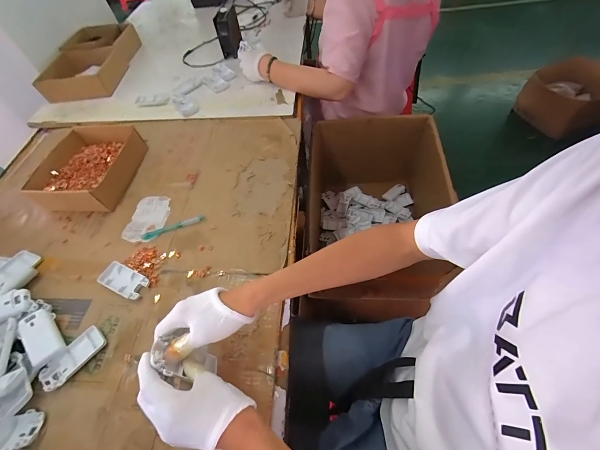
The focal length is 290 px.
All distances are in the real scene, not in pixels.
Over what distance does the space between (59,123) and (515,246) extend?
1.096 m

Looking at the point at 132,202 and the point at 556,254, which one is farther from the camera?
the point at 132,202

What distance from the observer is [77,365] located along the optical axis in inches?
17.19

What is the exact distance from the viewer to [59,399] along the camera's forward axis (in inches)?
16.63

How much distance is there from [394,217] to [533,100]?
3.366ft

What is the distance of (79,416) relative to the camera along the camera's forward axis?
0.408 metres

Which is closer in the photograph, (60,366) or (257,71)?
(60,366)

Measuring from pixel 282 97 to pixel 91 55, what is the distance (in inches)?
25.31

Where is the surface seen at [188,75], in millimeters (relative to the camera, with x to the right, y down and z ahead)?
(-344, -461, 877)

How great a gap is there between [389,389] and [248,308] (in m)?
0.278

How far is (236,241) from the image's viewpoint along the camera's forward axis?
0.553 metres

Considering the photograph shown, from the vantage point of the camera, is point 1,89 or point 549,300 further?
point 1,89

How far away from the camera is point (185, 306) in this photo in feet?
1.187

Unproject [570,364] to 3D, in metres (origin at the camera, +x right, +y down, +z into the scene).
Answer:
(0.192, 0.100, 0.203)

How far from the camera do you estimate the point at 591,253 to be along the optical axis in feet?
0.719

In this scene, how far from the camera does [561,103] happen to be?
128.6cm

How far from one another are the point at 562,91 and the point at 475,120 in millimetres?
368

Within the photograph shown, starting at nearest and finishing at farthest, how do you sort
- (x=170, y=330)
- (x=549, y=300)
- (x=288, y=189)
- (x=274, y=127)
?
(x=549, y=300) < (x=170, y=330) < (x=288, y=189) < (x=274, y=127)

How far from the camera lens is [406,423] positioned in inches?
16.46

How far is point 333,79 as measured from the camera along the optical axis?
744 mm

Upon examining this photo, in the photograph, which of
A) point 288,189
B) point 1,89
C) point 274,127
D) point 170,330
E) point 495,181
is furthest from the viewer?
point 495,181

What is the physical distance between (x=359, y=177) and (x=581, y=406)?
35.62 inches

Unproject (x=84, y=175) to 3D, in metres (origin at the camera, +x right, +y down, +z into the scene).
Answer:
(-0.506, -0.116, 0.671)
